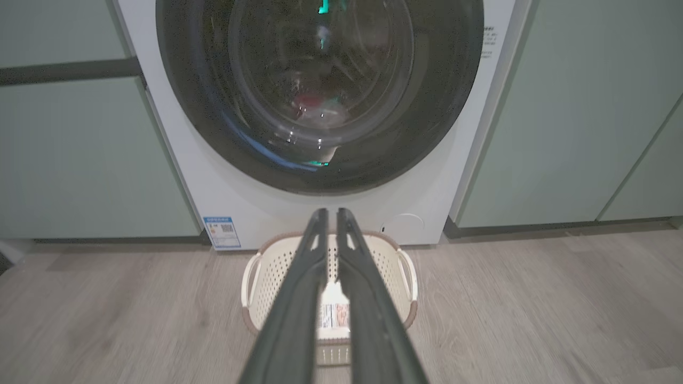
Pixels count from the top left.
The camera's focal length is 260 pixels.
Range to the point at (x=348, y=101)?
48.3 centimetres
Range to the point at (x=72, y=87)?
43.2 centimetres
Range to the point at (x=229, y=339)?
53.3 centimetres
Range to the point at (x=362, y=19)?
40.1 centimetres
